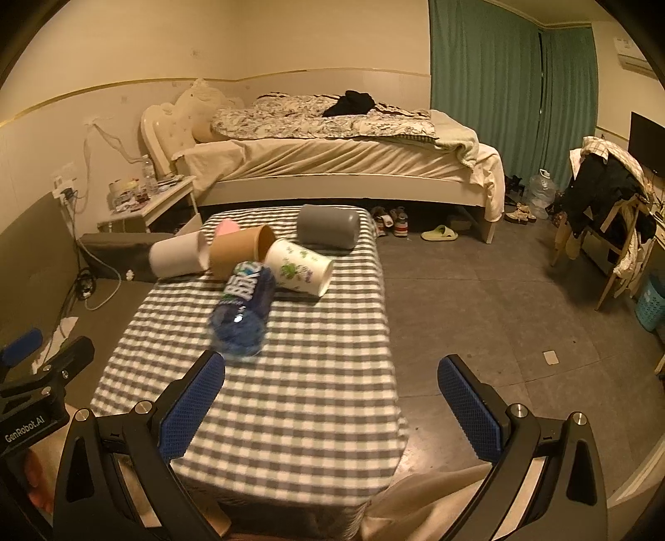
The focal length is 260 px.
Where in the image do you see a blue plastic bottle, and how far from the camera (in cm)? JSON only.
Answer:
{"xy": [245, 310], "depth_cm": 26.3}

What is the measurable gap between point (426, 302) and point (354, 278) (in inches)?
30.60

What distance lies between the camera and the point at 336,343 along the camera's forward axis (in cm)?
29.9

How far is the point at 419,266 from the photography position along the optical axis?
1264 mm

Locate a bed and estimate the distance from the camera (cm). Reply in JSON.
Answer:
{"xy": [332, 153], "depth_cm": 119.4}

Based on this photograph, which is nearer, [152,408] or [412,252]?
[152,408]

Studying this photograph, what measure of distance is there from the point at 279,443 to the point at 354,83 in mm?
2857

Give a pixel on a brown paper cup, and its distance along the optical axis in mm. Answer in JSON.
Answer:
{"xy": [241, 256], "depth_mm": 337}

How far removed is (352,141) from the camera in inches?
45.72

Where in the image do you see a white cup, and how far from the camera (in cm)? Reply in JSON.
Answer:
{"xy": [177, 259], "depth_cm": 37.2}

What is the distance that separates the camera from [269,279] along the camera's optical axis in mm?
318

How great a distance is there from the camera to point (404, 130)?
43.03 inches

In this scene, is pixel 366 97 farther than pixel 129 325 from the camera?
Yes

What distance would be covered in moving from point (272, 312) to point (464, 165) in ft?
4.261

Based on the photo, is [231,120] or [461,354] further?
[231,120]

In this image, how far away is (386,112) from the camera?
1.597 m

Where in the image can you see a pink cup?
(227, 228)

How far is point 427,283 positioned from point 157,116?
182.3 cm

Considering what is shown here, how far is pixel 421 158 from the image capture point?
1.175m

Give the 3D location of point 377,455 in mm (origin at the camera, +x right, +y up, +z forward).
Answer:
(41, -161, 192)

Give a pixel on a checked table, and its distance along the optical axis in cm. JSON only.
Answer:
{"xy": [315, 374], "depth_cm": 26.6}

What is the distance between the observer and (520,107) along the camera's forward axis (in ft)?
6.296

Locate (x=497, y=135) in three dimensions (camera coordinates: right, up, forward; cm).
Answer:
(196.8, 172.3, 222.6)
